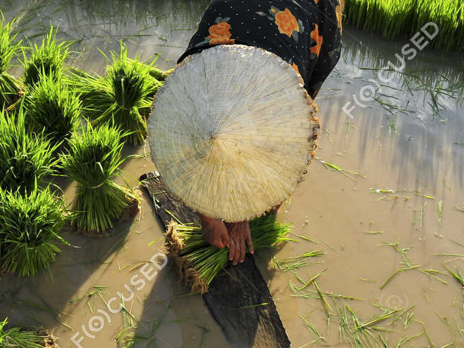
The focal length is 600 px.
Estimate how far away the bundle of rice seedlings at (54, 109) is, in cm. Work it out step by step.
Edges: (26, 93), (75, 127)
Physical size ≈ 29.5 cm
Size in the image = √((75 - 26)² + (127 - 93)²) = 60 px
Distance from the camera = focal length · physical size / size in the image = 600 · 29.5 / 60 = 295.0 cm
